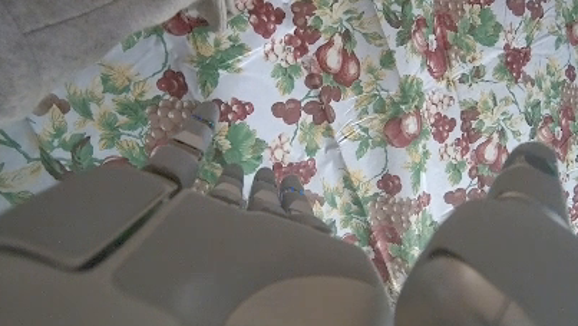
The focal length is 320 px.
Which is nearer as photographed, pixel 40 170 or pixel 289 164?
pixel 40 170

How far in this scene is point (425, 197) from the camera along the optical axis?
0.637 metres

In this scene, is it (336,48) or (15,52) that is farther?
(336,48)

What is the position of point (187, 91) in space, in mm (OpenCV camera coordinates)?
(-152, -103, 509)

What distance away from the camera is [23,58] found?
16.2 centimetres

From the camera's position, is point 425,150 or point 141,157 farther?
point 425,150

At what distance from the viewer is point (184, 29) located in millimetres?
488

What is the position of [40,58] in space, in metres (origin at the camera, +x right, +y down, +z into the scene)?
(-0.117, -0.047, 0.168)

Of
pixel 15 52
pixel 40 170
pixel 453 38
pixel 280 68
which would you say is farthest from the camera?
pixel 453 38

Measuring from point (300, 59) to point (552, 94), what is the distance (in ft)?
2.063

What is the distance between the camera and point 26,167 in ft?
1.497

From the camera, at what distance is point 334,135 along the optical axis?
58.6 cm

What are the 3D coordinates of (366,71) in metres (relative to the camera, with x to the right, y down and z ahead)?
(0.149, -0.161, 0.580)

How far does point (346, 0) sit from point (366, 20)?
0.050 metres

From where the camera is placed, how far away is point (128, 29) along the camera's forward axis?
20.4 cm

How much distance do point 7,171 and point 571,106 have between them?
109.9cm

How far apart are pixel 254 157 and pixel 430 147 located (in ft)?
1.210

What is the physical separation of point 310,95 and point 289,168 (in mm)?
127

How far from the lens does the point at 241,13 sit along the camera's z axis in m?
0.502

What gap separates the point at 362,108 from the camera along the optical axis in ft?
1.933

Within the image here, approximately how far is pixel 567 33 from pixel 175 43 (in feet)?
2.888

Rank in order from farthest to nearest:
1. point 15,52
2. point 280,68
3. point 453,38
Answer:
point 453,38 → point 280,68 → point 15,52

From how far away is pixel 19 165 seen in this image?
0.455 meters
